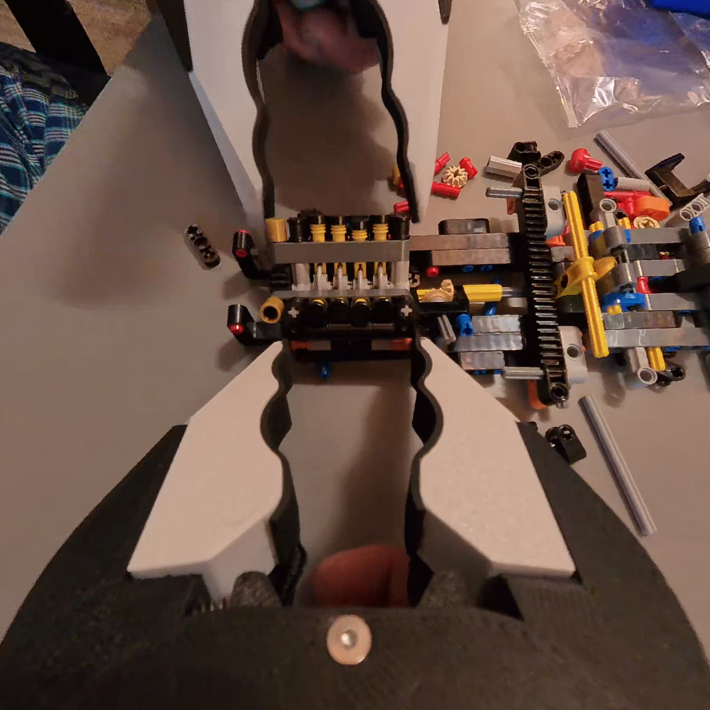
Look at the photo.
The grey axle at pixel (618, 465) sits 14.6 cm from the camera.
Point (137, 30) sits 135.9 cm from the camera.
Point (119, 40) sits 133.9 cm from the camera.
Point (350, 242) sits 14.5 cm from the camera.
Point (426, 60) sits 14.3 cm from the camera.
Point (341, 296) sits 14.1 cm from the camera.
